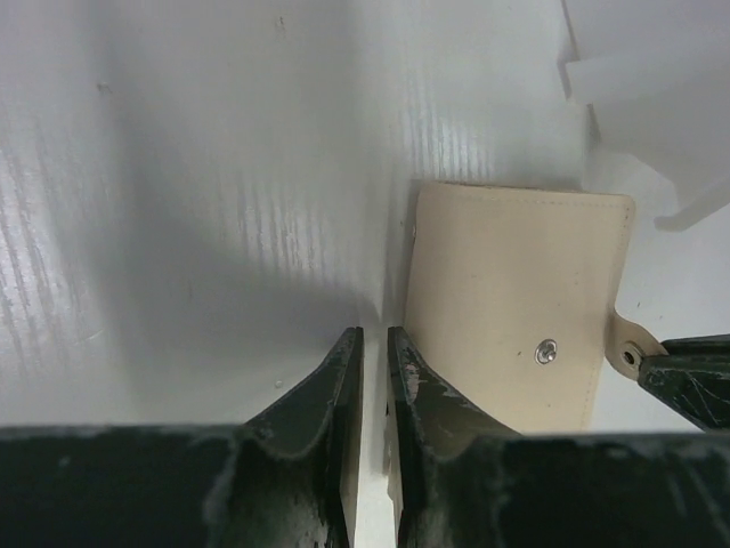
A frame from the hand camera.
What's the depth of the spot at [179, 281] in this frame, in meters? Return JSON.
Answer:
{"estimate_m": 0.123}
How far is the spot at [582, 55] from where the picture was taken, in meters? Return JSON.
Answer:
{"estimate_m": 0.160}
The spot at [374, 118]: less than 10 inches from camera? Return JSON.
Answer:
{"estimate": true}
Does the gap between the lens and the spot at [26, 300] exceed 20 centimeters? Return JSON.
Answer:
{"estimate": false}
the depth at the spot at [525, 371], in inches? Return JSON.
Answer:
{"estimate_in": 6.2}
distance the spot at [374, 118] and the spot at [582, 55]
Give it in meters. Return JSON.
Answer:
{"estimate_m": 0.079}
